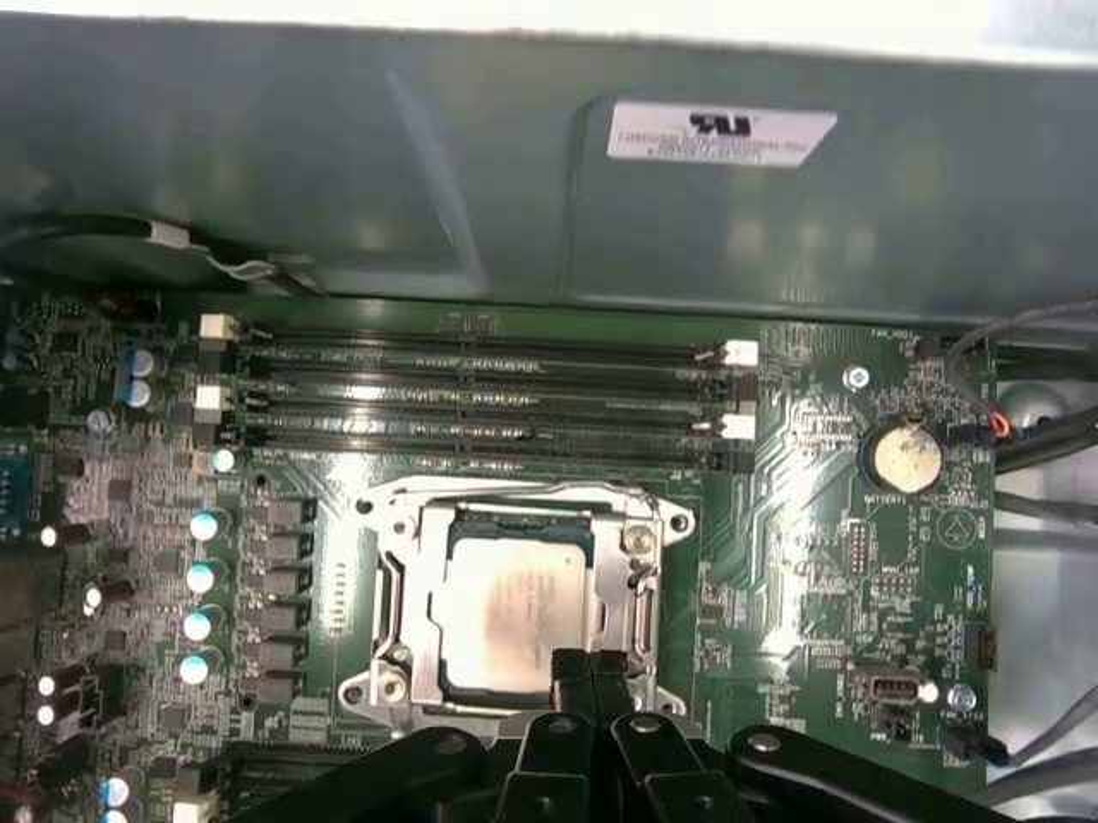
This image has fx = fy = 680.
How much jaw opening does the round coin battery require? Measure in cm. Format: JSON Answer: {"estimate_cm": 2.3}
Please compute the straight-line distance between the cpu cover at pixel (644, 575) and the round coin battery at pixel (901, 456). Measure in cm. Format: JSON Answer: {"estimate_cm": 8.4}
